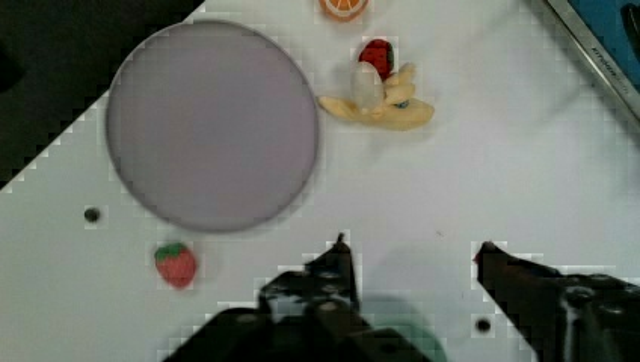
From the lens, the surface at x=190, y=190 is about 541 millimetres away.
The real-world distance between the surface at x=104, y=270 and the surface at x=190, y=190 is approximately 140 millimetres.
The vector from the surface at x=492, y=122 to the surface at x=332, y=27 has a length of 223 millimetres.
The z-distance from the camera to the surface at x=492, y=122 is 559 millimetres.
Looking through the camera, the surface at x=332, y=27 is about 561 millimetres away.
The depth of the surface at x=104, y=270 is 549 millimetres.
